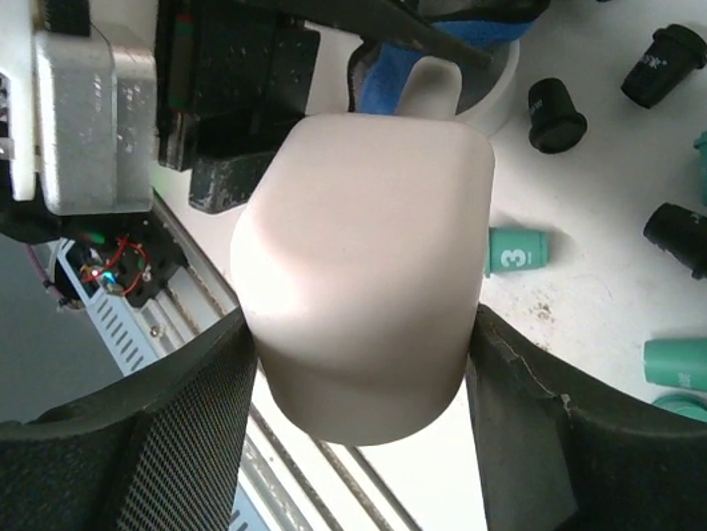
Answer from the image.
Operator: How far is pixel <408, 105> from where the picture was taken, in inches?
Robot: Its depth is about 8.6 inches.
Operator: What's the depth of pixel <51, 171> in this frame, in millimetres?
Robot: Roughly 125 millimetres from the viewpoint.
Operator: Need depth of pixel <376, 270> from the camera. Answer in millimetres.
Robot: It's roughly 107 millimetres from the lens.
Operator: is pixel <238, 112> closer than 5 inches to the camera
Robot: No
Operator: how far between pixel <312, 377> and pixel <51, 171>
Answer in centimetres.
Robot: It's about 7.9 centimetres.
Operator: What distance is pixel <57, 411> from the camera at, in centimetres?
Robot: Somewhere near 7.8 centimetres.
